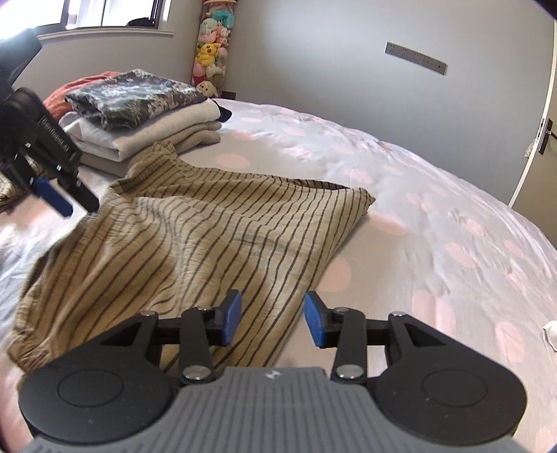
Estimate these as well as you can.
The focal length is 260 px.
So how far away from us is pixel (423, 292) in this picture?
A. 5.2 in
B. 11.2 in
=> B
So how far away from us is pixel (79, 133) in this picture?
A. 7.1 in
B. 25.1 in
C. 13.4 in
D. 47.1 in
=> C
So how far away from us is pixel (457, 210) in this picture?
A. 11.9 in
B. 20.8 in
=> B
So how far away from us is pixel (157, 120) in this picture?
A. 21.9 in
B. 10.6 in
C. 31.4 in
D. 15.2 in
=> D
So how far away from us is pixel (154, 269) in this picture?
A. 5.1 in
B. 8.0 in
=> B
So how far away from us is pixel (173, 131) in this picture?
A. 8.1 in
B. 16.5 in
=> B
